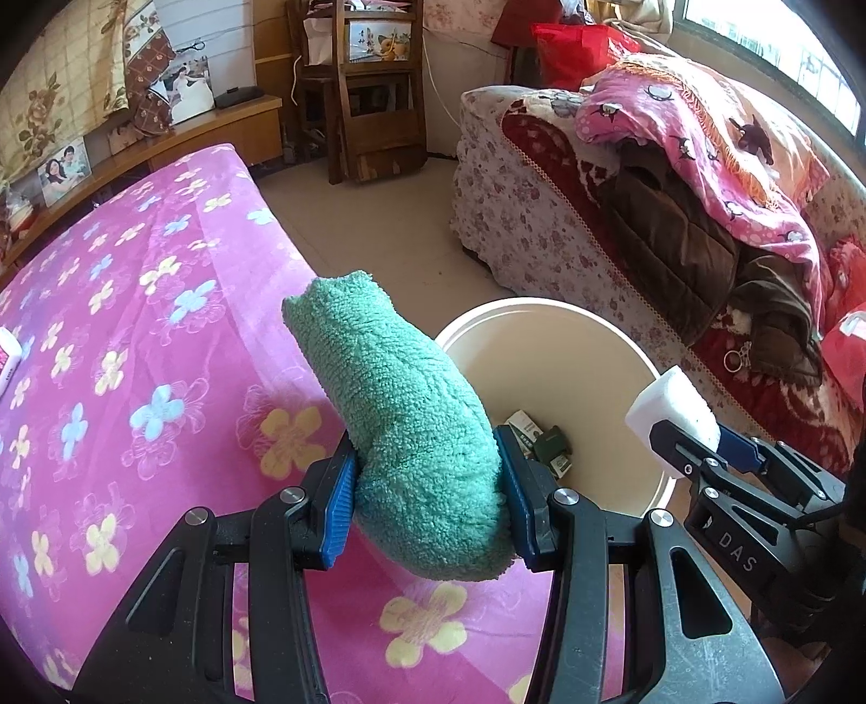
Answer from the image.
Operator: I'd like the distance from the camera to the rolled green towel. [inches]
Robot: 4 in
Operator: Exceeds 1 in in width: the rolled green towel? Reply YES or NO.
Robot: YES
